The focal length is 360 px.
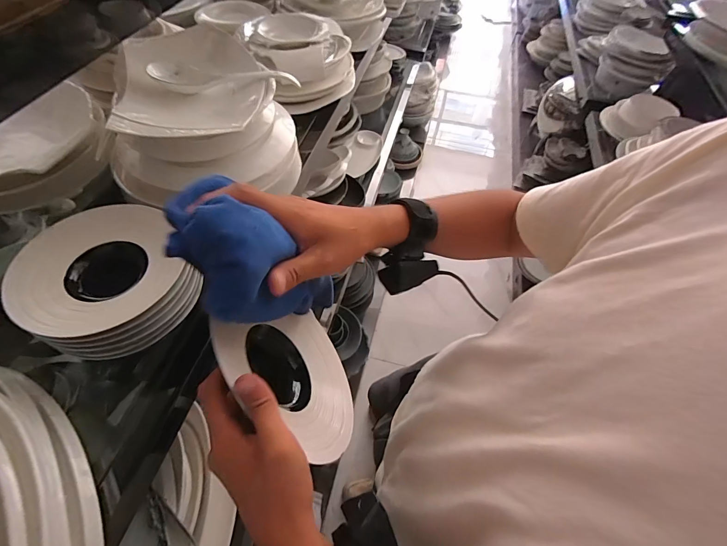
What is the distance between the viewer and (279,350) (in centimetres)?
37.5

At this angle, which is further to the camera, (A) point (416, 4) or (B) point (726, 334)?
(A) point (416, 4)

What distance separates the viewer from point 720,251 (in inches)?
7.09

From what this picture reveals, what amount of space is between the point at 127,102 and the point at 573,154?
194.4 cm

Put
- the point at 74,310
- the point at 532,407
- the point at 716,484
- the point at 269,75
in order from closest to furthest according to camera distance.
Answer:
the point at 716,484, the point at 532,407, the point at 74,310, the point at 269,75

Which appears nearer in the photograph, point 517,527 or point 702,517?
point 702,517

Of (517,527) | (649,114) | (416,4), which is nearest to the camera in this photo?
(517,527)

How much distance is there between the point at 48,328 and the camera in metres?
0.382

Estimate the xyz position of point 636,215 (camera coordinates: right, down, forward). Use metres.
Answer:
(0.180, -0.038, 0.235)

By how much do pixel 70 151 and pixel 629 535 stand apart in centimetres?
77.8

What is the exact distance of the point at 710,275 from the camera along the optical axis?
17.7 centimetres

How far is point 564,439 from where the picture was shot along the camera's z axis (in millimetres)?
201

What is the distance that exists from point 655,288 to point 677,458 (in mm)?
88

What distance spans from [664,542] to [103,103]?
98.3 cm

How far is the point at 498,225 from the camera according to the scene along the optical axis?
0.425 m

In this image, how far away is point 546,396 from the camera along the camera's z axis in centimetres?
22.7

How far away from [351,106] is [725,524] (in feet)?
4.274

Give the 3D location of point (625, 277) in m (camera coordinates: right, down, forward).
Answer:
(0.160, 0.003, 0.216)

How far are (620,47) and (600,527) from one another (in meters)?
2.160

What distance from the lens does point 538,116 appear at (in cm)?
223.0

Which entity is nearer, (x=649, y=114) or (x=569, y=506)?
(x=569, y=506)

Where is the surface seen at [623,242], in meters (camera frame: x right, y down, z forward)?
(0.171, -0.020, 0.234)

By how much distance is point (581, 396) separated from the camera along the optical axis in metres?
0.204
